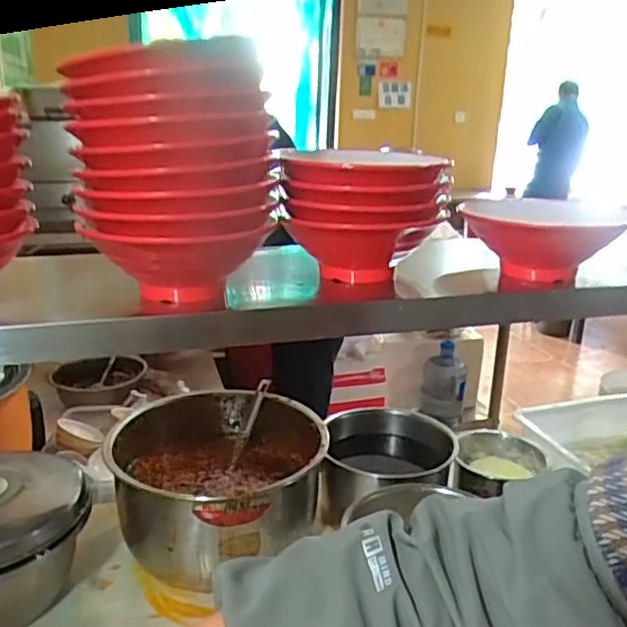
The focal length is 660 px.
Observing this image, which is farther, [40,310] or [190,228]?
[40,310]

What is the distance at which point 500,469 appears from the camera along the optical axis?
1.016m

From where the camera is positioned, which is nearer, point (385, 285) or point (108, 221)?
point (108, 221)

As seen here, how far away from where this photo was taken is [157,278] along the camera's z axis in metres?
0.646

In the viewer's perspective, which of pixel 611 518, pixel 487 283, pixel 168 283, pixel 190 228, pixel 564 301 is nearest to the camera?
pixel 611 518

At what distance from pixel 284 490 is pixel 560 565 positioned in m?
0.499

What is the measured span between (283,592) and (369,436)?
736mm

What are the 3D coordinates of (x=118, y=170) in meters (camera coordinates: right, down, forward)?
(-0.169, -0.124, 0.569)

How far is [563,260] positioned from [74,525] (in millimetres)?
643

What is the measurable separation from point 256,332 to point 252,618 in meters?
0.349

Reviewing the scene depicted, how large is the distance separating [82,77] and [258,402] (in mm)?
555

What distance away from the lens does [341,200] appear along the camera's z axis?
655mm

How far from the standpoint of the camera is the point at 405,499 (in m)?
0.829

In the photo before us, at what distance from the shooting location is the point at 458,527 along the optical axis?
13.28 inches

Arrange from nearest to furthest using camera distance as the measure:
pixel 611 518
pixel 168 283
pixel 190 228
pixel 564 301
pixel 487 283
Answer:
1. pixel 611 518
2. pixel 190 228
3. pixel 168 283
4. pixel 564 301
5. pixel 487 283

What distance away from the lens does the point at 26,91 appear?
2118mm

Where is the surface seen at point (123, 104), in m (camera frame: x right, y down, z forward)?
(-0.161, -0.177, 0.556)

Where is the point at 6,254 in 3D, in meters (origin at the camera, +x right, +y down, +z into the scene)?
(-0.278, -0.054, 0.594)

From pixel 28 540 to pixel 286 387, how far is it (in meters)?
1.201

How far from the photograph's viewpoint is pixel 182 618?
0.774 metres

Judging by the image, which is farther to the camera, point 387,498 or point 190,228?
point 387,498

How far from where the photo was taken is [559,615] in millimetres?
295

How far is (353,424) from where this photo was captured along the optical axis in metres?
1.028
